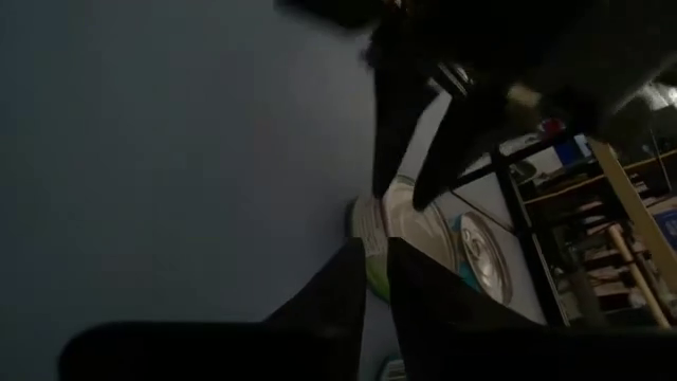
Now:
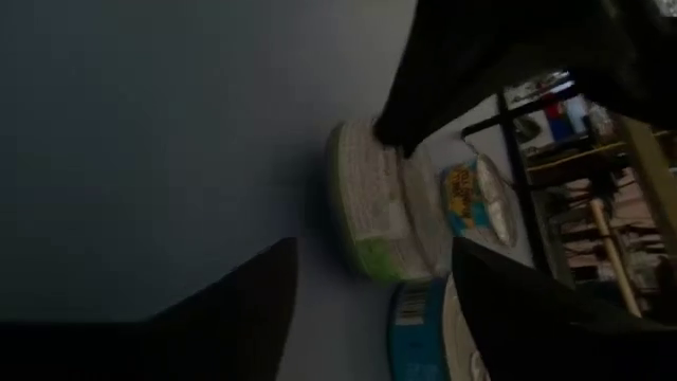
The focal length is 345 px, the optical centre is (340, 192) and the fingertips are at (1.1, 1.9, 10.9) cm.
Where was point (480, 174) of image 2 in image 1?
[464, 231]
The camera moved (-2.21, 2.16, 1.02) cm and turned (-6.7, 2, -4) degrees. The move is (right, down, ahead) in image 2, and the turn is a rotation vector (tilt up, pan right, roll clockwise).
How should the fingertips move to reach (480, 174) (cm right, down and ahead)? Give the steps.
Match in image 1: (464, 231)
Lens distortion: small
With the camera's turn undone = (464, 231) rotated by (6.7, -2, 4) degrees = (448, 198)
Parallax in x = 448 - 480 = -32 px
Pixels from centre = 448 - 340 = 108 px
Depth = (focal length * move right - pixels from centre * move ahead) / parallax = (345 * (-2.21) - 108 * 1.02) / (-32) = (-762.45 - 110.16) / (-32) = -872.61 / (-32) = 27.3 cm
Right of the camera ~ 11.2 cm
Down from the camera ~ -1.5 cm
Offset = (right, down, depth) - fingertips = (11.2, -1.5, 27.3) - (1.1, 1.9, 10.9) = (10.1, -3.4, 16.4) cm
Between the fingers? no
